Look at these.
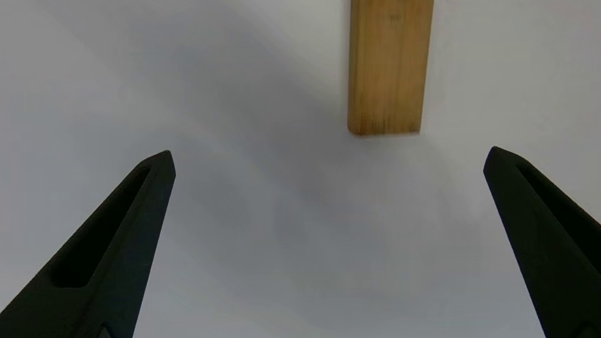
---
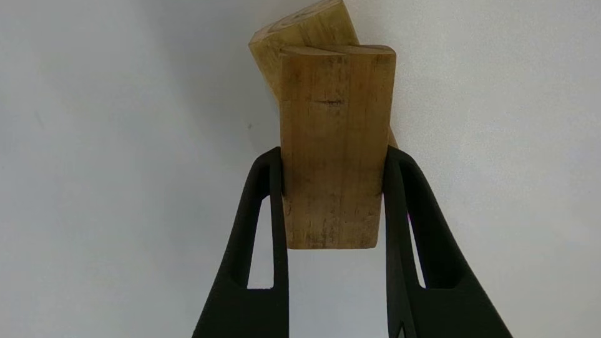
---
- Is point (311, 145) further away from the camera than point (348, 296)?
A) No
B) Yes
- A
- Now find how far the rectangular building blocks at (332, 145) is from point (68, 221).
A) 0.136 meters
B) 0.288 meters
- A
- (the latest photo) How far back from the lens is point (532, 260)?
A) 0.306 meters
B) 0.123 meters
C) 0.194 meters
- C
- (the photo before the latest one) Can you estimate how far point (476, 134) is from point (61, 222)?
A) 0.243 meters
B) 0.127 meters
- A
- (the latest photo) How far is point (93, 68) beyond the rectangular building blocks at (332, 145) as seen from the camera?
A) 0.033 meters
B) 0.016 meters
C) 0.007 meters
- A
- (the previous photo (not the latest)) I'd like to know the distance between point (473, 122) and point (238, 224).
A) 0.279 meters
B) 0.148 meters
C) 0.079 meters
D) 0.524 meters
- B
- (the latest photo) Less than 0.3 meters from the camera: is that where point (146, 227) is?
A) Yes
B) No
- A
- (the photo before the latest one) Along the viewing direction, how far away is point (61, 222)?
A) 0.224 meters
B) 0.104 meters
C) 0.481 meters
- A
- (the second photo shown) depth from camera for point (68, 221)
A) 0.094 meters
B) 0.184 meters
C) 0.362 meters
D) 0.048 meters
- B
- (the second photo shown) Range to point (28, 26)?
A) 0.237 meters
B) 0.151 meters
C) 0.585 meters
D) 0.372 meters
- B
